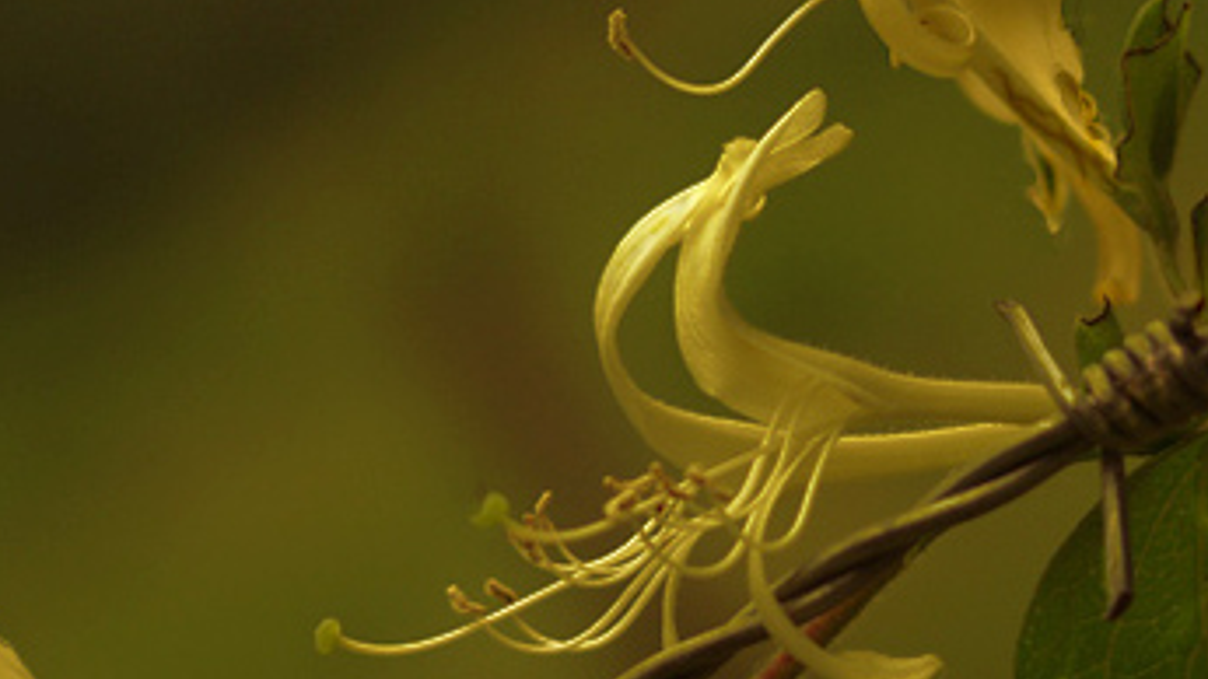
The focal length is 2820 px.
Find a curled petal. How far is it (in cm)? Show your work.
Location: (786, 362)
Endpoints: (695, 197), (898, 421)
Size in the image = √((898 − 695)² + (421 − 197)²) = 302 px
Physical size ≈ 1.9 cm
Depth = focal length × physical size / size in the image = 2820 × 1.9 / 302 = 17.7 cm
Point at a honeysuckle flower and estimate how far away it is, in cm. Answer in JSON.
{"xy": [733, 456], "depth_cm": 18.3}
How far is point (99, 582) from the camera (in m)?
0.24
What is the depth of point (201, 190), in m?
0.25
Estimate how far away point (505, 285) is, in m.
0.24
